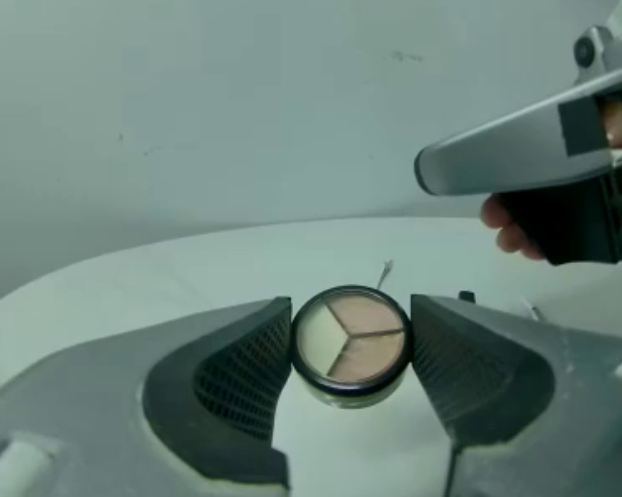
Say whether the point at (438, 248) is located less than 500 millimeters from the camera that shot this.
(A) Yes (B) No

A

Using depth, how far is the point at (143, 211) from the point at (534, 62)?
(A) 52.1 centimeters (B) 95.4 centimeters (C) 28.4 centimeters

B

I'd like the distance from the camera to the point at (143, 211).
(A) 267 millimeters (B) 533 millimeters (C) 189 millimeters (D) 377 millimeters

B

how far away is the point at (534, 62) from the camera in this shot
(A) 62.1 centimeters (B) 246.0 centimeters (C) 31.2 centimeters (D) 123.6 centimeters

C

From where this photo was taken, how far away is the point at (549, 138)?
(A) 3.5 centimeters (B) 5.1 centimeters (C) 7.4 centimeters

B

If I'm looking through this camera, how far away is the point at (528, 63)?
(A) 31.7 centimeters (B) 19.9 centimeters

A

